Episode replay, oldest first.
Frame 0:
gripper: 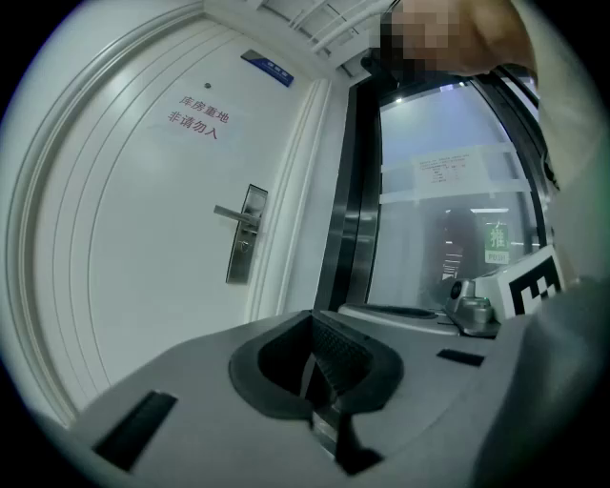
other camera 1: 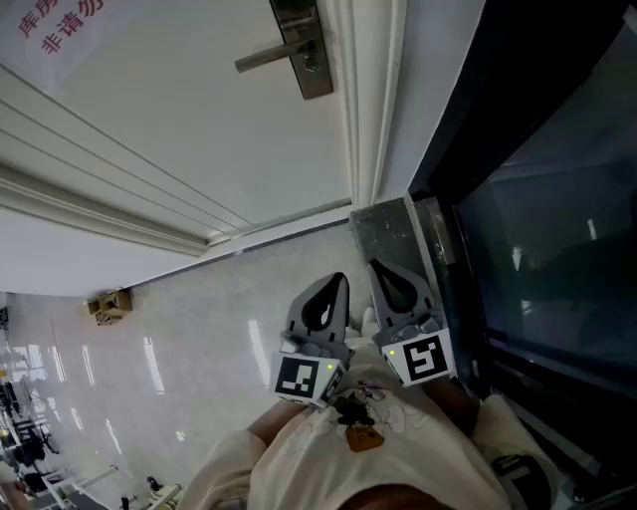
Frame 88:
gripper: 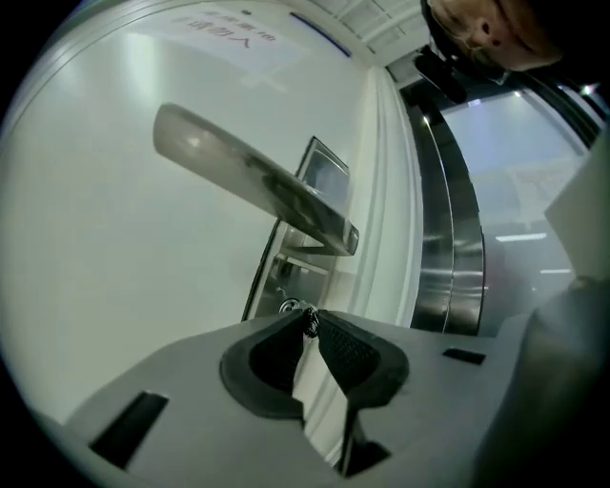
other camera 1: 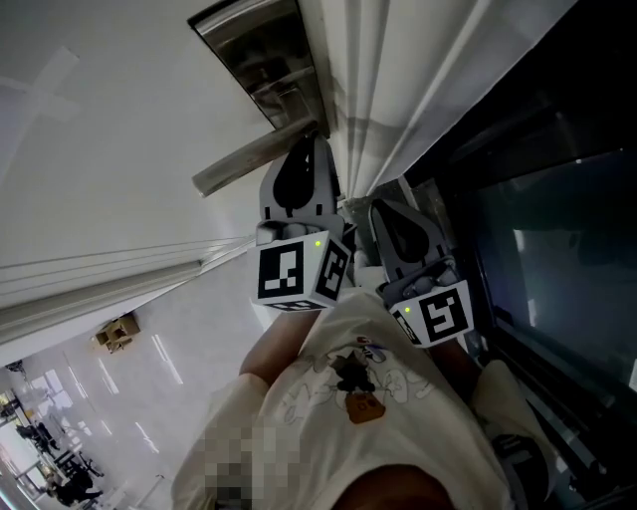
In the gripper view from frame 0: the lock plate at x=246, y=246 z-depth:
17.4in
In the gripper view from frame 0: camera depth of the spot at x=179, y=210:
12.3in
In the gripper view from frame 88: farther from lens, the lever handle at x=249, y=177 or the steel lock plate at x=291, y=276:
The steel lock plate
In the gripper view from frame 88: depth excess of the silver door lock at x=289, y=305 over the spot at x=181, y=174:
1.6in
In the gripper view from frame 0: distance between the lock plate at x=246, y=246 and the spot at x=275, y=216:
5.5in
